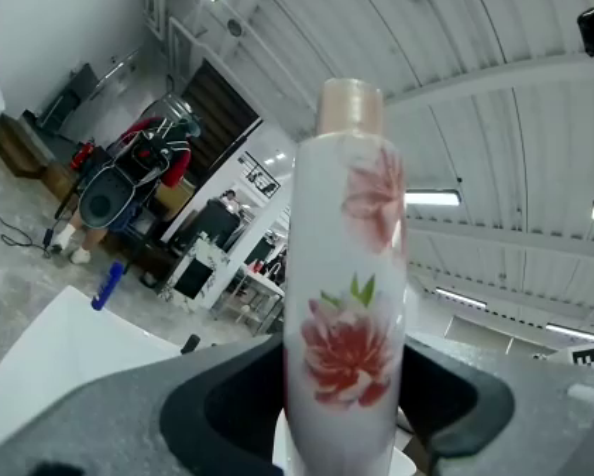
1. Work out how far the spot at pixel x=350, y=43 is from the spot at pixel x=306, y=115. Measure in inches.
53in
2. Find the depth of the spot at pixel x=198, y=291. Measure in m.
2.49m
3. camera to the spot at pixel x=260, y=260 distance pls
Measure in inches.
136in
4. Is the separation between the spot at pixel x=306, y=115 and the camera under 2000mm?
nope
